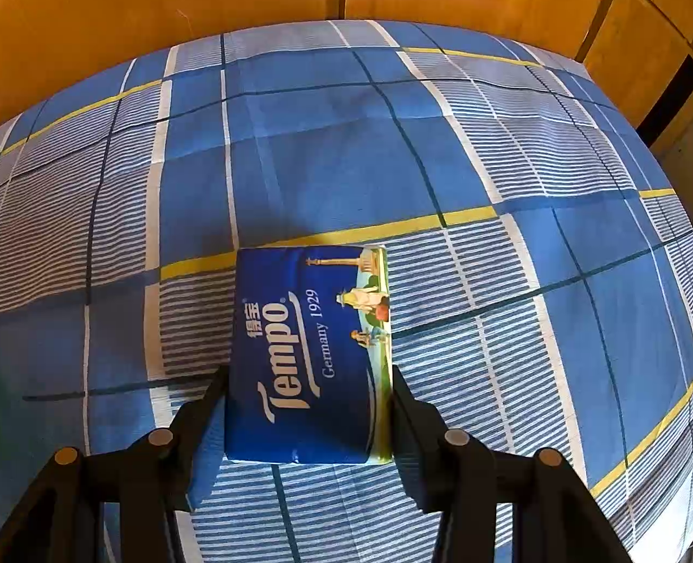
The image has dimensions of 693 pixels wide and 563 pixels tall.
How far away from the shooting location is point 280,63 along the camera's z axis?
193mm

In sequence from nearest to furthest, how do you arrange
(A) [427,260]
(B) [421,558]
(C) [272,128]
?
(B) [421,558] < (A) [427,260] < (C) [272,128]

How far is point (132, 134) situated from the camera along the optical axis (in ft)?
0.524

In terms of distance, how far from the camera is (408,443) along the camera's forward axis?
0.081 metres

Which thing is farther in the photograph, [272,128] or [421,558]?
[272,128]

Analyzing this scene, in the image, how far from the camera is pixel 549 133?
19.7 centimetres

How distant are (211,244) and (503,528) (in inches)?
7.15

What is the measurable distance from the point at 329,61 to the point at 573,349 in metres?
0.232

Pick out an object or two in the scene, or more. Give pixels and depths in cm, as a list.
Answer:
- blue Tempo tissue pack [309,356]: 9.8 cm

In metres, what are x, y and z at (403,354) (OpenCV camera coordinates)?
(0.023, 0.029, 0.128)

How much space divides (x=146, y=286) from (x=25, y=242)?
10.2cm

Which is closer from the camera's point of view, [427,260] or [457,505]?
[457,505]

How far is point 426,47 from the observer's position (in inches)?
8.74

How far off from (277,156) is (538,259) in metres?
0.145

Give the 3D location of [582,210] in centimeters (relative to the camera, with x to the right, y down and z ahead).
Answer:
(15.4, -4.5, 17.2)

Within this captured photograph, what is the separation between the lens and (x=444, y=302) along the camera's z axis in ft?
0.455

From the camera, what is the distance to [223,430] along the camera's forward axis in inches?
3.47

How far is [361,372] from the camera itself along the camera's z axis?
9.9cm
